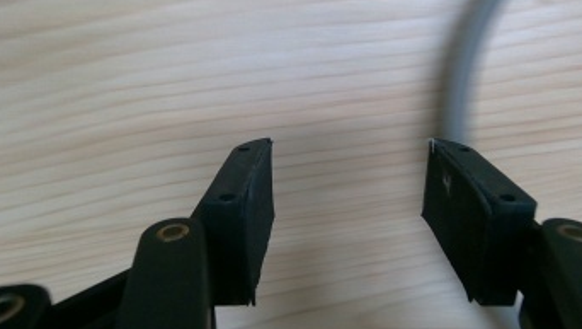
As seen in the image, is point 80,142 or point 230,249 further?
point 80,142

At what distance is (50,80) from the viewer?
0.14 m

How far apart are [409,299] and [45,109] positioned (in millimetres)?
151

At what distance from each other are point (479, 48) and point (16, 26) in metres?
0.18

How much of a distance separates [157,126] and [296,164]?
2.11 inches

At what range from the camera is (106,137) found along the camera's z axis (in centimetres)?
14.0

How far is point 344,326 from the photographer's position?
133 mm

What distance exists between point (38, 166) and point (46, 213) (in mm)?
18

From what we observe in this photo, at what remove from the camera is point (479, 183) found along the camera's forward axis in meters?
0.07

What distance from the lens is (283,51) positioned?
0.14 metres

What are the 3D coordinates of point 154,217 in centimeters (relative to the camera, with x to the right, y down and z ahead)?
(-5.0, 1.9, 13.8)

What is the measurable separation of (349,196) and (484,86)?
0.217 feet

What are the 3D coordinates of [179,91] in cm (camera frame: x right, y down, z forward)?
(-4.1, -2.7, 13.9)

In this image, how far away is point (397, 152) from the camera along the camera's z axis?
0.441ft

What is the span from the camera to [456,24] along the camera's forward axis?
0.14 m

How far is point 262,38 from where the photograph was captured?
138 mm

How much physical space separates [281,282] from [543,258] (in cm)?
9.0

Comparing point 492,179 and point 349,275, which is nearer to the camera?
point 492,179

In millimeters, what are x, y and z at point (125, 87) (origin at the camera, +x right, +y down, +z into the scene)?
(-62, -29, 140)

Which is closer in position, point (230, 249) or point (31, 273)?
point (230, 249)

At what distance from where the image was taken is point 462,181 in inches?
3.16
